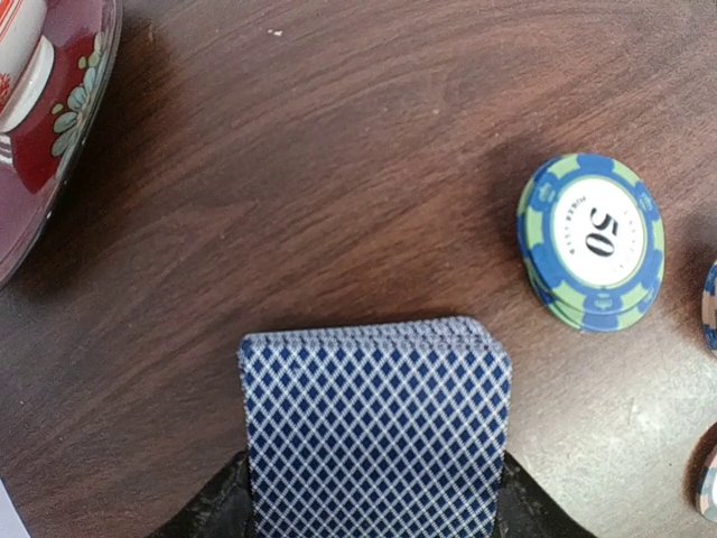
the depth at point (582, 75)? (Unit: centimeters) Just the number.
9.6
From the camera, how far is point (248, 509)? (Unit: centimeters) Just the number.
8.3
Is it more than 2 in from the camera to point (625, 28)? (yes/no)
Yes
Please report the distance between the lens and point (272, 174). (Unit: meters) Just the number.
0.105
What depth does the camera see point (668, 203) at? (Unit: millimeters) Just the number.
92
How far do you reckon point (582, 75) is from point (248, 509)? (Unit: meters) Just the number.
0.162
